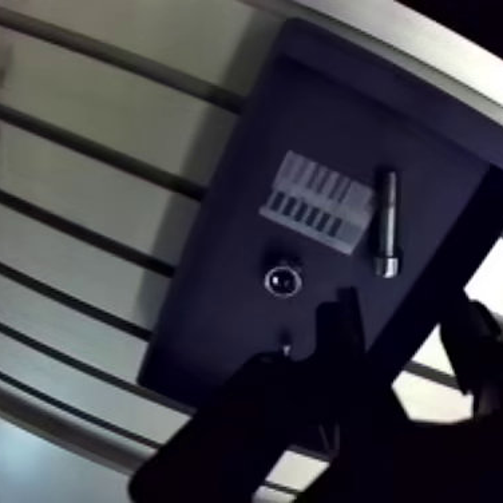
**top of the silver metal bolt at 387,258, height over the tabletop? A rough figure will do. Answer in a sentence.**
It reaches 2 cm.

